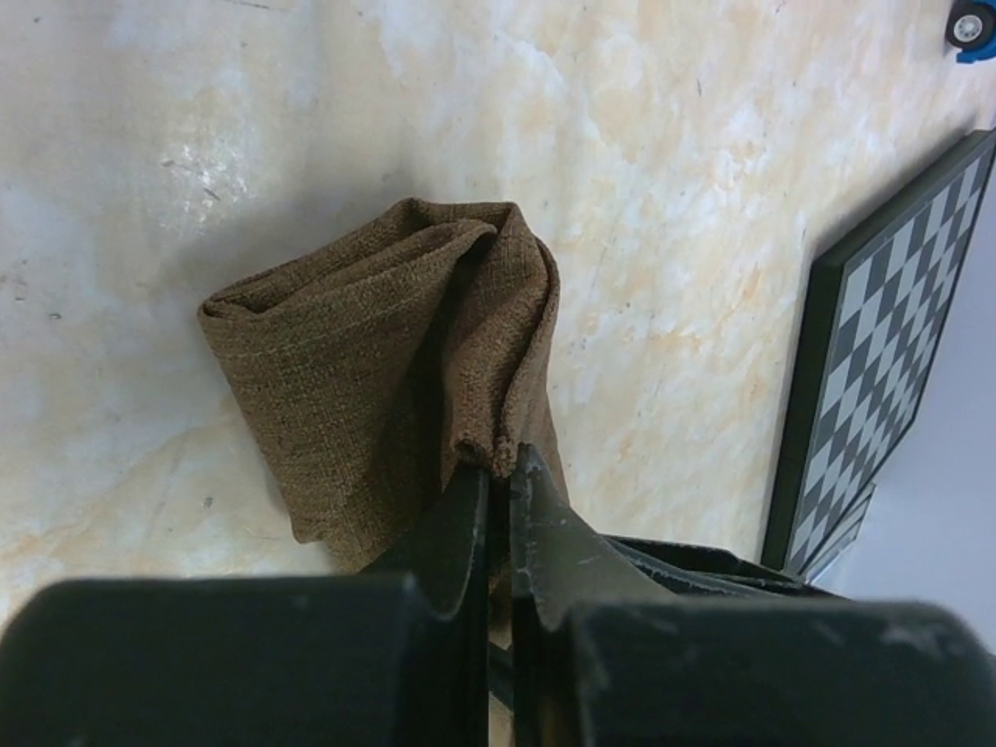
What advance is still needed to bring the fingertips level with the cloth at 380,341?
18 mm
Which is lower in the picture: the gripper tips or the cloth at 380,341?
the gripper tips
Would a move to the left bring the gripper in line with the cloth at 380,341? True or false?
true
